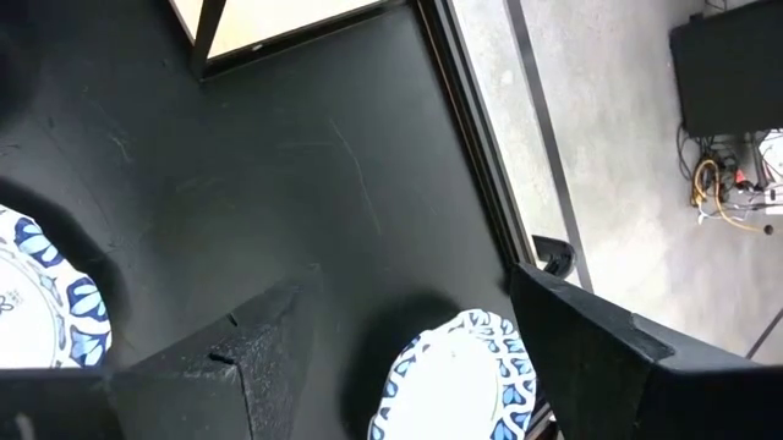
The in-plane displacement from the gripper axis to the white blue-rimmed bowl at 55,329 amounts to 8.4 inches to the left and 3.6 inches down.
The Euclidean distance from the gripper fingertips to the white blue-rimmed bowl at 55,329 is 9.9 inches.
